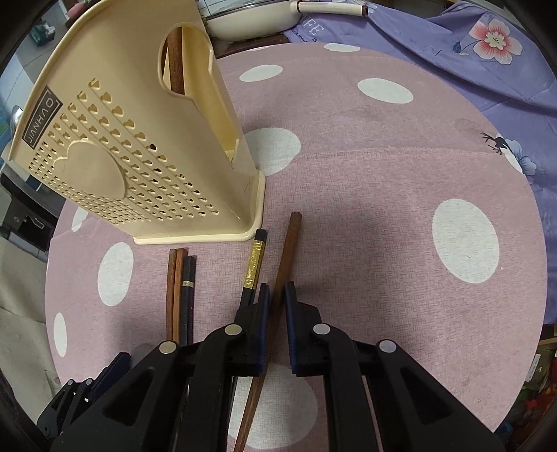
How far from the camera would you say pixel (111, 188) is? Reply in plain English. The z-distance from the camera to pixel (111, 188) is 89 millimeters.
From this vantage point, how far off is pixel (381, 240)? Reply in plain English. From the viewpoint of this photo, pixel (381, 240) is 128 millimeters away.
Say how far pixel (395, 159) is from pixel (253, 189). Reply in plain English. A string stretched from pixel (395, 159) to pixel (253, 189) would measure 119 millimeters.
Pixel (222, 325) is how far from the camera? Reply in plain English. The photo places pixel (222, 325) at a depth of 128 millimeters.
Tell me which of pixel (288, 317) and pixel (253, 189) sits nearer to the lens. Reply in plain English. In the comparison between pixel (288, 317) and pixel (253, 189), the closer to the camera is pixel (288, 317).
